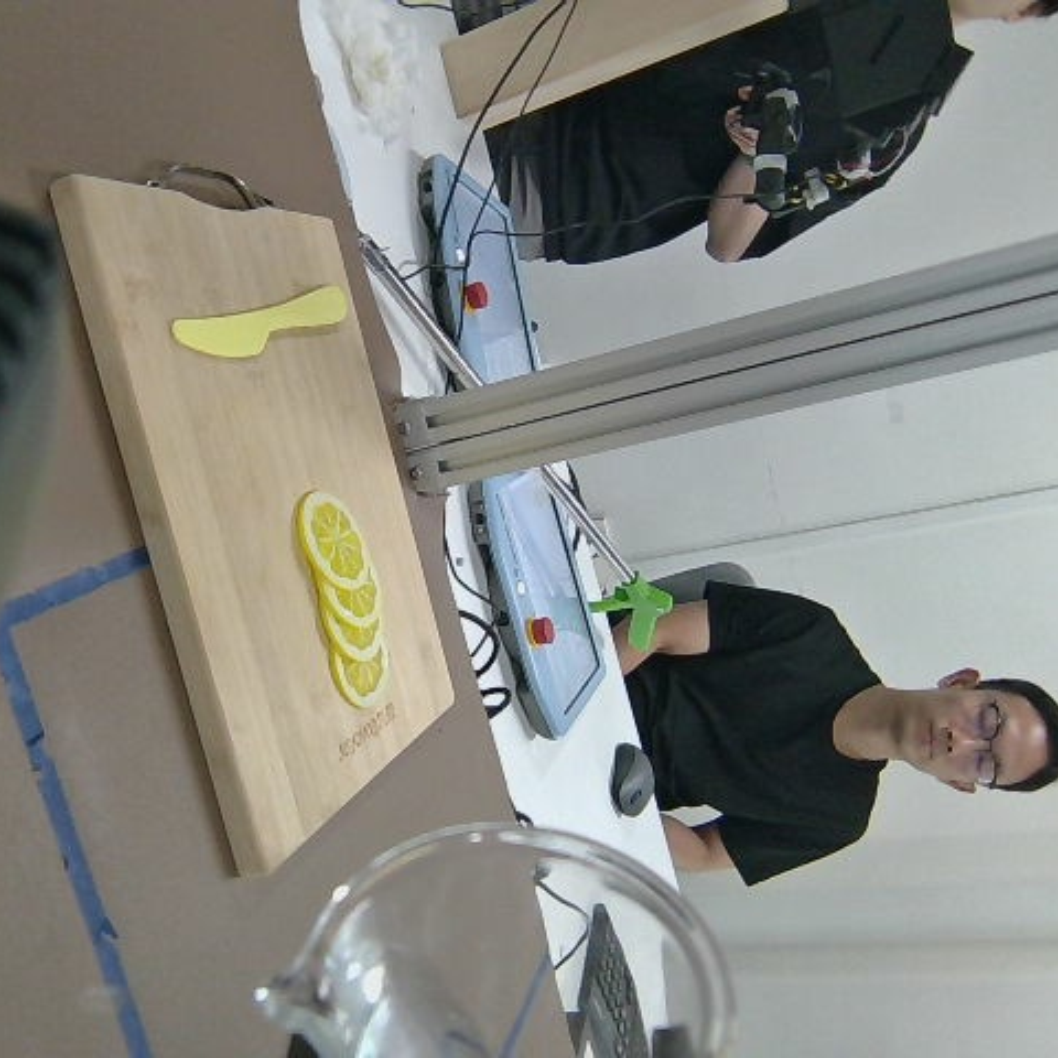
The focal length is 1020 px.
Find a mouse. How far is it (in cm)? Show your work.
Position in the image: (633, 776)
Edge pixels: (632, 746), (632, 814)
Span in pixels = 814 - 746 = 68 px
Physical span ≈ 8.8 cm
Depth = focal length · physical span / span in pixels = 1020 · 8.8 / 68 = 132.0 cm
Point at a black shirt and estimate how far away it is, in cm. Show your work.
Position in the image: (735, 717)
Edge pixels: (689, 658), (867, 819)
Span in pixels = √((867 - 689)² + (819 - 658)²) = 240 px
Physical span ≈ 40.1 cm
Depth = focal length · physical span / span in pixels = 1020 · 40.1 / 240 = 170.4 cm
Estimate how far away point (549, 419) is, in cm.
66.3
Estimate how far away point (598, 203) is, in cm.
151.3
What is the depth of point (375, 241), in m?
0.993
